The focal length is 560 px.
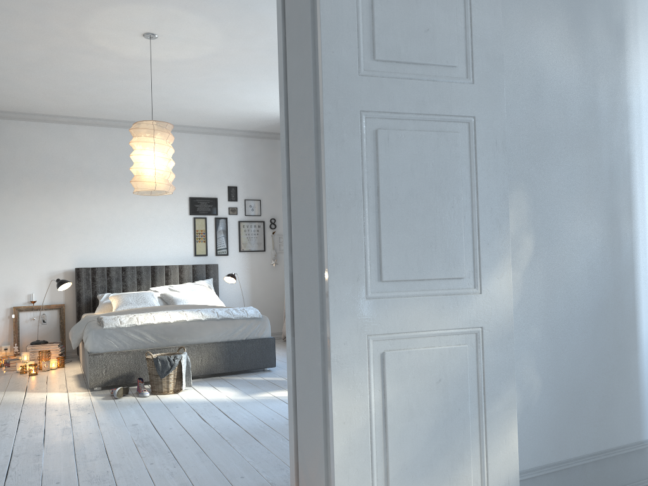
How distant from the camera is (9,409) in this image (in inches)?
162

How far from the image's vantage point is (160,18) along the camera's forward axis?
4.08 meters

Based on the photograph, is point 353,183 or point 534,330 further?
point 534,330

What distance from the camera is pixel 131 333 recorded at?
15.7 ft

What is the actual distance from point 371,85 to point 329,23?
0.77ft

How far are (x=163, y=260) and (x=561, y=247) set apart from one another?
5626 mm

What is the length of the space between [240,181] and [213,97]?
5.59 ft

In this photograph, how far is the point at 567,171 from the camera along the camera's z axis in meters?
2.33

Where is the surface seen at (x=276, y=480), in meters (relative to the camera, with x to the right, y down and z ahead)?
(-0.22, 1.06, 2.61)

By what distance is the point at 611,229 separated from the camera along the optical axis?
2.43 m

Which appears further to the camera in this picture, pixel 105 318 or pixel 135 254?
pixel 135 254

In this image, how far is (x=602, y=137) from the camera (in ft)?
7.95

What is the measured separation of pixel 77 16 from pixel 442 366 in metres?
3.67

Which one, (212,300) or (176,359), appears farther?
(212,300)

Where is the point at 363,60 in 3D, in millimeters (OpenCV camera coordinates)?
(128, -623, 1814)

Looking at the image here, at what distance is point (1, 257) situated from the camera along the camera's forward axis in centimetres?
629

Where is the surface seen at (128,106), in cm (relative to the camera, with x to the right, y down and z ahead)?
(-217, -163, 624)

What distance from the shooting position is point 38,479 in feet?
8.92

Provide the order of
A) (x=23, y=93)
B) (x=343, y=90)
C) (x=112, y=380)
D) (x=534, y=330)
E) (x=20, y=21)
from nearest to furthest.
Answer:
(x=343, y=90), (x=534, y=330), (x=20, y=21), (x=112, y=380), (x=23, y=93)

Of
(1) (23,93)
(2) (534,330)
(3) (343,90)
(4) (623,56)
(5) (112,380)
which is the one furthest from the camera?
(1) (23,93)

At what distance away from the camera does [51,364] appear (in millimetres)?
5777

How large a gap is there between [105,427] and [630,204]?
10.7 ft

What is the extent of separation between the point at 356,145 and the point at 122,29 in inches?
127
